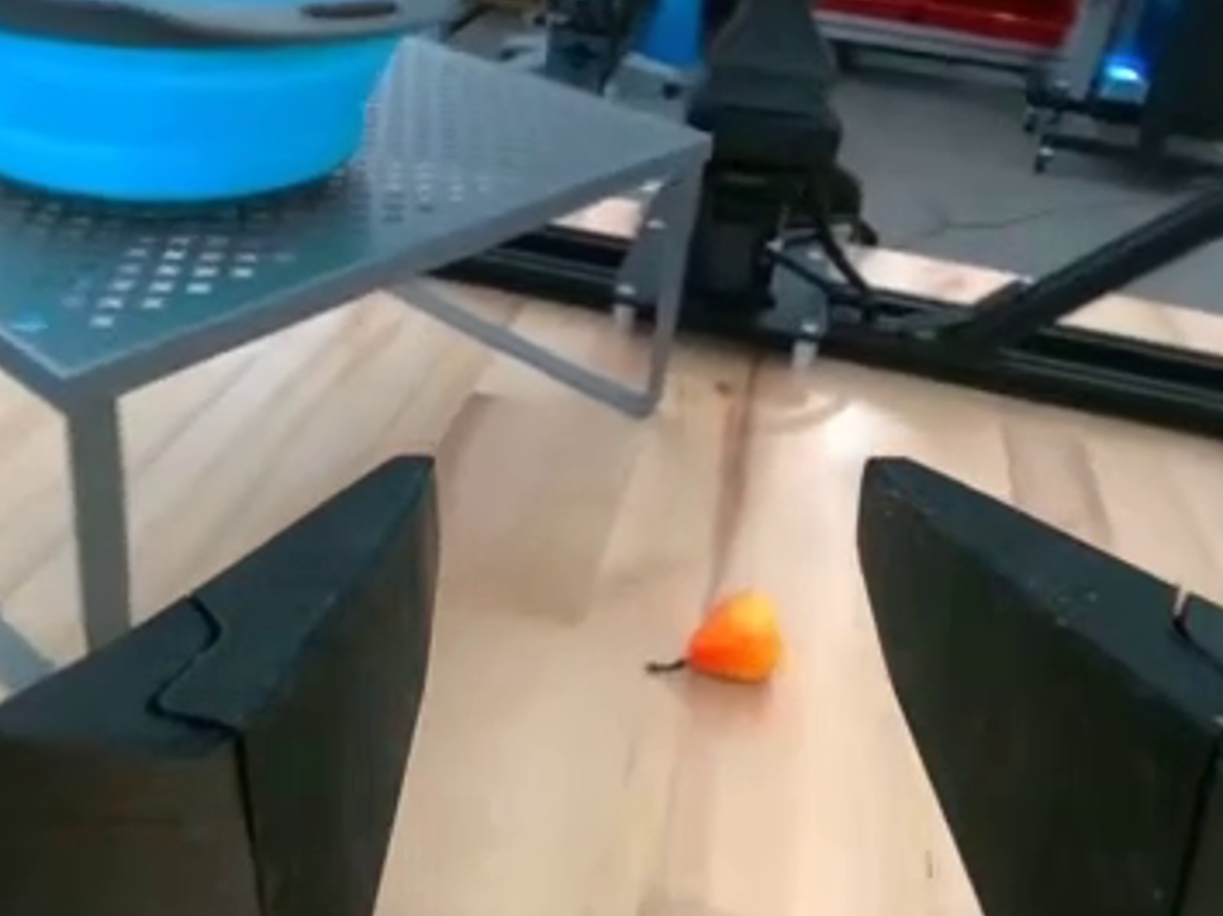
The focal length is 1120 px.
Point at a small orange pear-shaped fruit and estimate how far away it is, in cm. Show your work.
Pixel: (734, 651)
Endpoints: (692, 636), (779, 636)
Apparent size = 779 - 692 = 87 px
Real size ≈ 3.2 cm
Depth = focal length × real size / apparent size = 1120 × 3.2 / 87 = 41.2 cm
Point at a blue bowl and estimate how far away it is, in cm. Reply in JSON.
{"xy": [150, 29], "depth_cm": 30.6}
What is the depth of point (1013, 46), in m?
3.957
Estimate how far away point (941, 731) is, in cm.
8.9
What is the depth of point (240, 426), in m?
0.539
